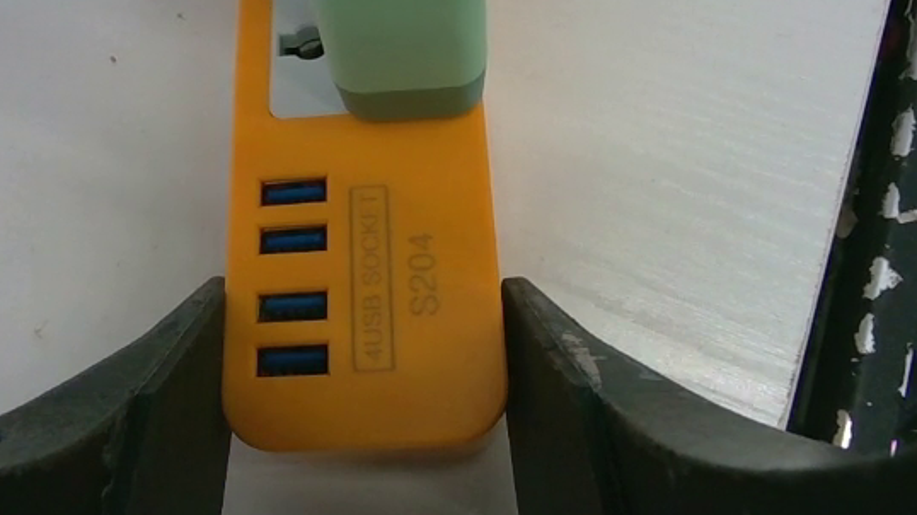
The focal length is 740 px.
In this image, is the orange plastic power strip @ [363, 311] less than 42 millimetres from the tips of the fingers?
yes

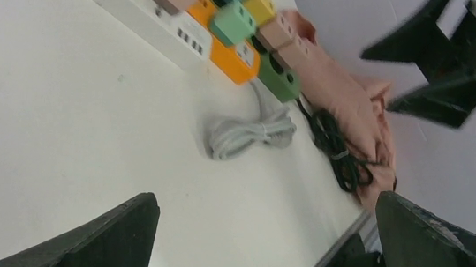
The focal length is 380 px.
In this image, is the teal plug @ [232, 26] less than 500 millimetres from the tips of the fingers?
yes

